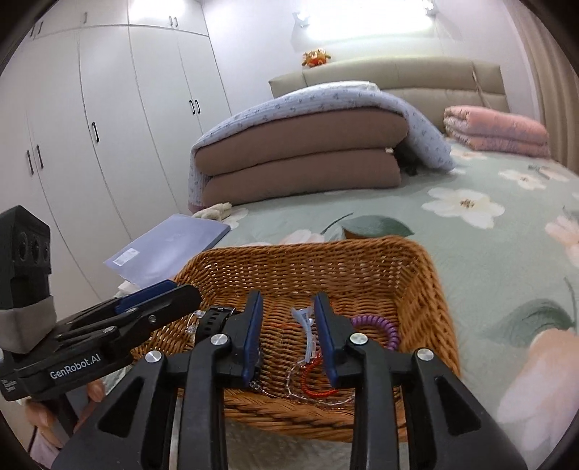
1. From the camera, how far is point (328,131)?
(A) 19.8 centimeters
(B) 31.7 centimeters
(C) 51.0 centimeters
(C) 51.0 centimeters
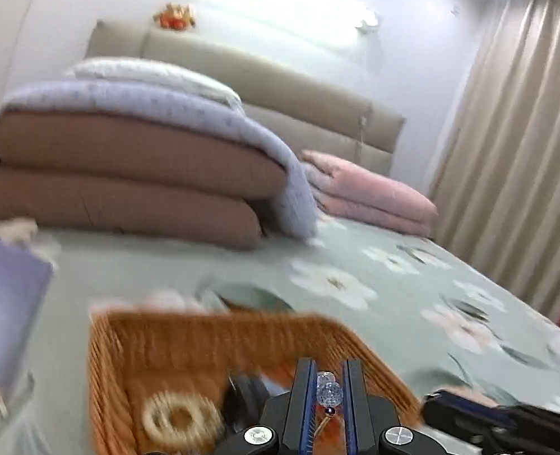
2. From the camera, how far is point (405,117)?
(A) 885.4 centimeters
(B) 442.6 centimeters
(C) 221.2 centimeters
(C) 221.2 centimeters
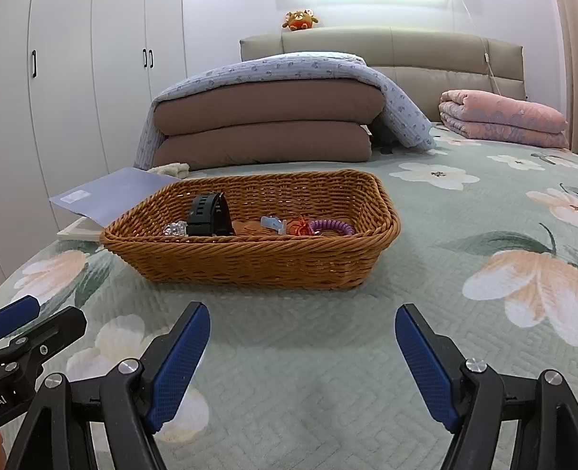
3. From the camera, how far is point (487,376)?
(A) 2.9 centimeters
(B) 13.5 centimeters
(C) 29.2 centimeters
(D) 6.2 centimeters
(D) 6.2 centimeters
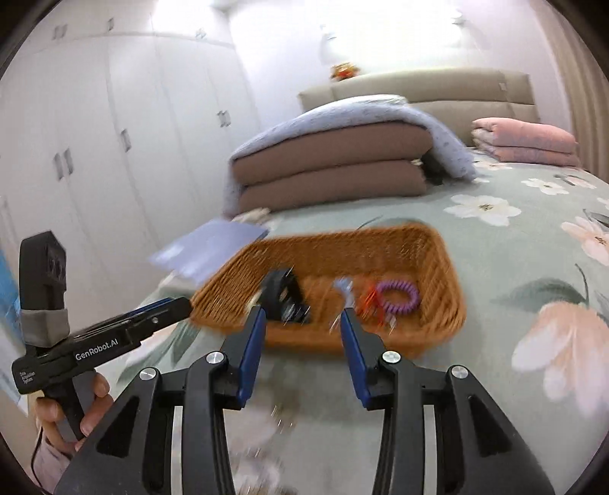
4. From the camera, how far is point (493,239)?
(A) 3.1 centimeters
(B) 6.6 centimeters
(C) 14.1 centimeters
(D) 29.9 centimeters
(D) 29.9 centimeters
